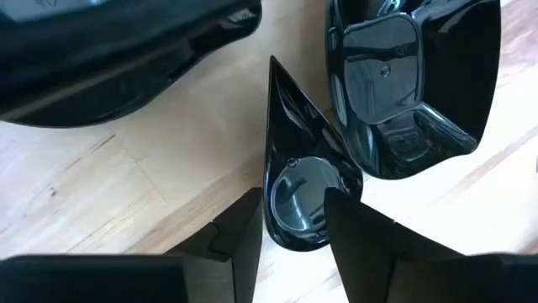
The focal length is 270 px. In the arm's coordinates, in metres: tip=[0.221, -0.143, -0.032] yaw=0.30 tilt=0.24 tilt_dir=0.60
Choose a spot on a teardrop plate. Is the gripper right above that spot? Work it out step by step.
Teardrop plate: at (296, 187)
Where the gripper would land: (296, 201)
Offset right in the picture ≈ 0.000 m
Offset up in the picture ≈ 0.006 m
Picture right, in the arm's axes = (cos(yaw), sin(yaw)) = (cos(0.30), sin(0.30)) = (0.955, 0.296)
Picture up, in the arm's axes = (-sin(yaw), cos(yaw)) = (-0.296, 0.955)
Move = offset right * picture right + offset up * picture up = 0.000 * (0.955, 0.296) + 0.006 * (-0.296, 0.955) = (-0.002, 0.006) m
Goal = tip + move = (0.221, -0.143) + (-0.002, 0.006) = (0.219, -0.137) m
Length of the move = sqrt((-0.002)^2 + 0.006^2) = 0.006 m
Lined up (within 0.02 m)? 0.006 < 0.02, so yes
